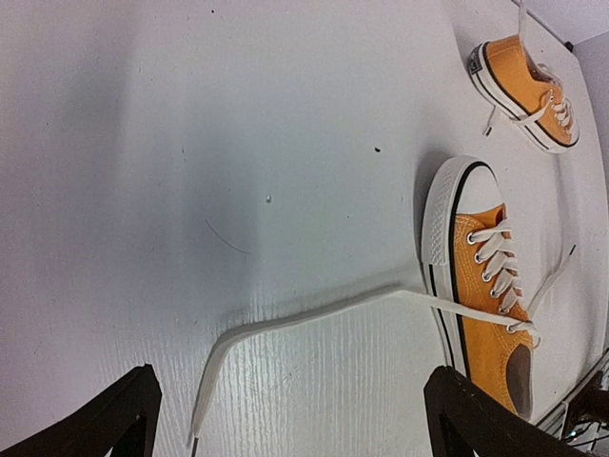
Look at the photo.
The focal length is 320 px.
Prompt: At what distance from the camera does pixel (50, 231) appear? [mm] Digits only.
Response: 154

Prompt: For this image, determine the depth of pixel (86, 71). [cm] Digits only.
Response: 16.5

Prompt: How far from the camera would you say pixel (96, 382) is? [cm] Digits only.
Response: 15.7

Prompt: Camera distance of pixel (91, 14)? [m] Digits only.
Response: 0.166

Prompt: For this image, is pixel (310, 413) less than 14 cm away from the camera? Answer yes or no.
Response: no

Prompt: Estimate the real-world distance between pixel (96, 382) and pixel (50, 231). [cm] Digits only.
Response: 9.5

